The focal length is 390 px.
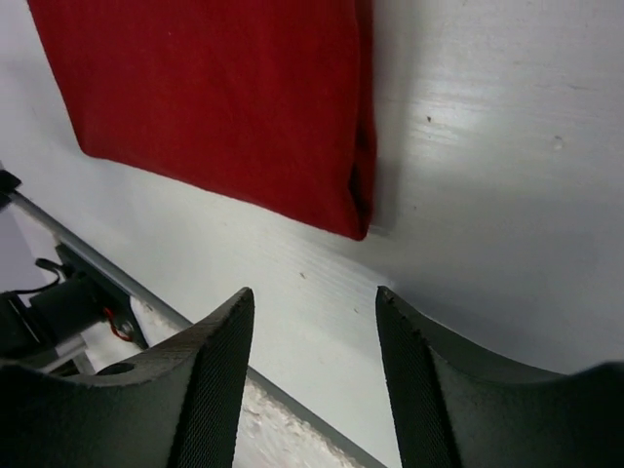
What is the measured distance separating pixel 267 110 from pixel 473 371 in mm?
101

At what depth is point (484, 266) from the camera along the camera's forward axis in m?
0.121

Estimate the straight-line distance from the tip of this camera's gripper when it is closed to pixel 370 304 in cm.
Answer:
3.0

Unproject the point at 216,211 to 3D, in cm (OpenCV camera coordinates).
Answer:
(-5.7, -1.6, 21.3)

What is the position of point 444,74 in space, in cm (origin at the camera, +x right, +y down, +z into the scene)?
(3.4, -4.5, 10.3)

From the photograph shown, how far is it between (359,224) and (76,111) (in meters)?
0.205

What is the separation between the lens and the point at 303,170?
0.432 feet

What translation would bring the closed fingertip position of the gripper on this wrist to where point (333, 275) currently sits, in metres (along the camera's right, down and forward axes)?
(0.008, -0.002, 0.023)

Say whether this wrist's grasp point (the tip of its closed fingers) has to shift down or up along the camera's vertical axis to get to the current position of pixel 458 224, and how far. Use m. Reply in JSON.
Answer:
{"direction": "up", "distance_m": 0.023}

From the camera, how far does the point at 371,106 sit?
12.1cm

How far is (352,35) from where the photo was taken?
97mm

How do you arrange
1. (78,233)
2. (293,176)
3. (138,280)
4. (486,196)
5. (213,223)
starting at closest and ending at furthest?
(486,196) < (293,176) < (213,223) < (138,280) < (78,233)

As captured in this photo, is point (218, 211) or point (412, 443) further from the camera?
point (218, 211)

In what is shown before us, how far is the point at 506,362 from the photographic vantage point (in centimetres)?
8.2

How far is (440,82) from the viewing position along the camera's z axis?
0.343 ft

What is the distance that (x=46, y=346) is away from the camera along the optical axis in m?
0.420

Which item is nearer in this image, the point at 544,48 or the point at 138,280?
the point at 544,48

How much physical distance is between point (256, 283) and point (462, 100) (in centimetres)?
15.3

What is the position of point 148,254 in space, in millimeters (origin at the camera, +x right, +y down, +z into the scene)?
(-141, 12, 315)

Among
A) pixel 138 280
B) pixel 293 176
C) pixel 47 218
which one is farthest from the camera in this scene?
pixel 47 218

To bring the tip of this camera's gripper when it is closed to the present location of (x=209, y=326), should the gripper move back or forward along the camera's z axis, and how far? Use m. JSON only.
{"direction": "back", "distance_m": 0.046}

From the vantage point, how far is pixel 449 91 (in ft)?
0.341

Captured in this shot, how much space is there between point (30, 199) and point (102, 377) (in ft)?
1.961

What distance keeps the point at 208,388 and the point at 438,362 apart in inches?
2.05

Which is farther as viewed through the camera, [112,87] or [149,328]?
[149,328]

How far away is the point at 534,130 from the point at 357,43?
0.050 meters

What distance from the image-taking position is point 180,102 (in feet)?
0.542
